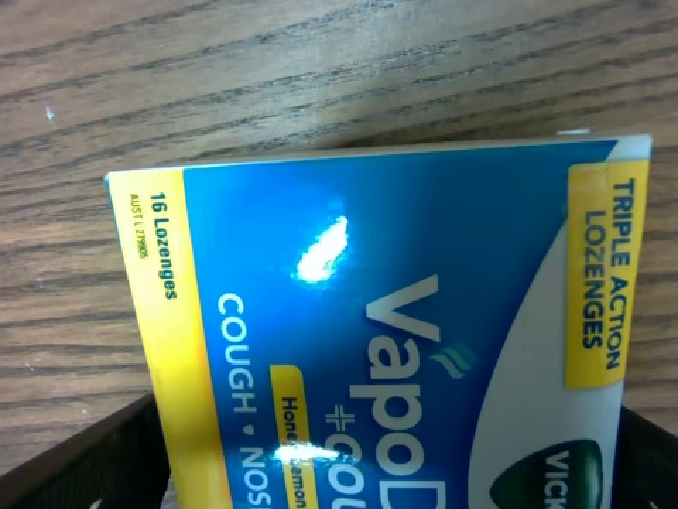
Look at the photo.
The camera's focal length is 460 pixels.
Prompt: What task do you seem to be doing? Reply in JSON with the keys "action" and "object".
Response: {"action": "grasping or holding", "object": "box of lozenges"}

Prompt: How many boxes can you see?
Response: I can see one box.

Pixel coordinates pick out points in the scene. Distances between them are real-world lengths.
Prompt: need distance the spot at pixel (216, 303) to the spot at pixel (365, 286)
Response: About 2.3 centimeters.

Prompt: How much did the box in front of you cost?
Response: I can't tell what the box cost from this photo.

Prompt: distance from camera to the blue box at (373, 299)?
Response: Depth: 6.5 centimeters.

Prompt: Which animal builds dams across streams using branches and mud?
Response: Beavers build dams across streams using branches and mud.

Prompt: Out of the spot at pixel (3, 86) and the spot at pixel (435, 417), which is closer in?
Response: The spot at pixel (435, 417) is nearer.

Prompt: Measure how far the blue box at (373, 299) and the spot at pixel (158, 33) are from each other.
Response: My estimate is 7.3 centimeters.

